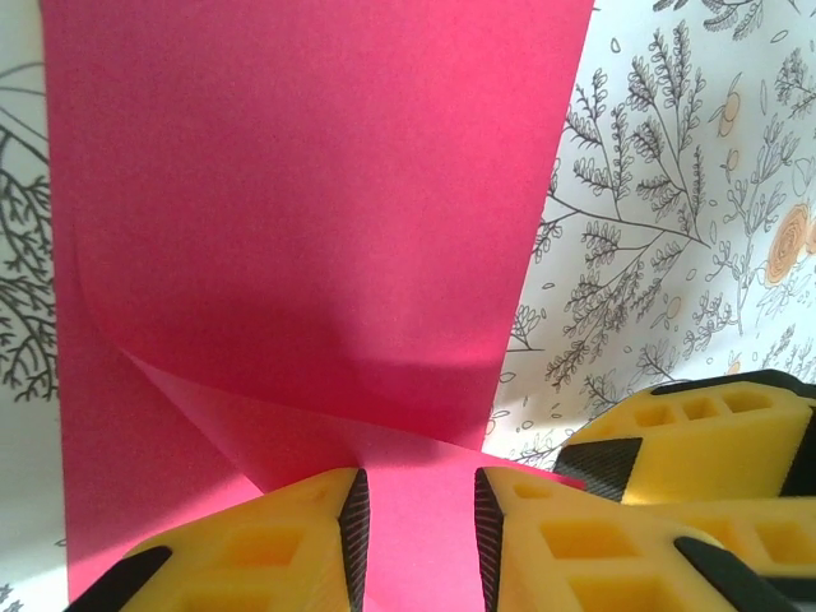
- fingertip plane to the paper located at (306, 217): 1.5 cm
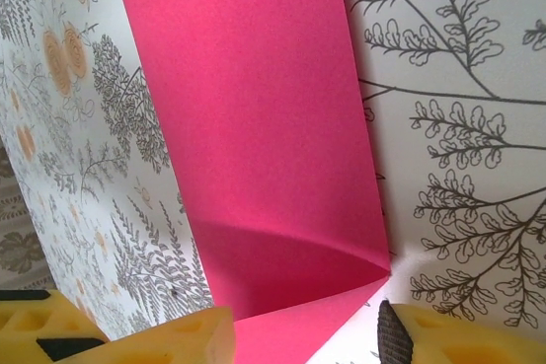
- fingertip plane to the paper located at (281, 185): 3.0 cm
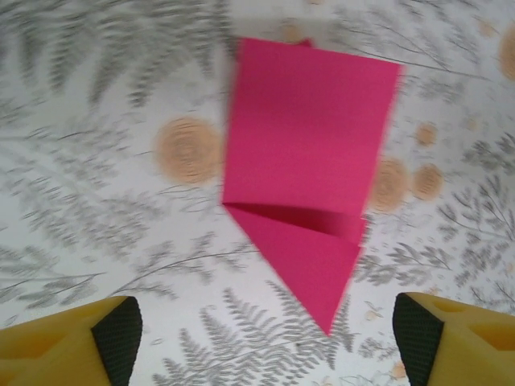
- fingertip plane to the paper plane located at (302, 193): 10.8 cm
